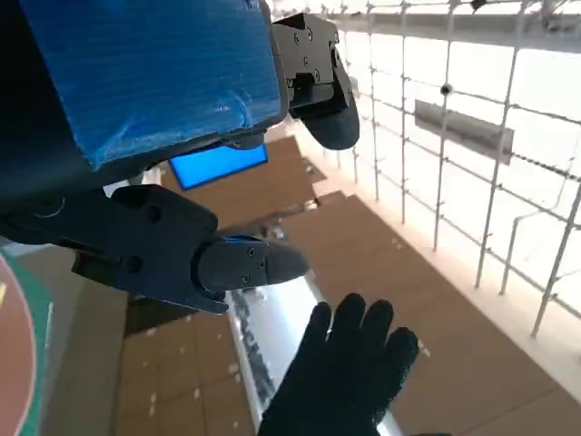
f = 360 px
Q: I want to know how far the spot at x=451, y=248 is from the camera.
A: 151.6 inches or so.
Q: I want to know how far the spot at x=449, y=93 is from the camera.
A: 139.0 inches or so.
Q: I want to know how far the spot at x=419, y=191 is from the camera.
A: 167.8 inches or so.
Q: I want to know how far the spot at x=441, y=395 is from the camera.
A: 91.4 inches or so.
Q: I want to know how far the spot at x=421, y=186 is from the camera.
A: 166.2 inches or so.
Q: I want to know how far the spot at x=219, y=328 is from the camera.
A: 120.2 inches or so.
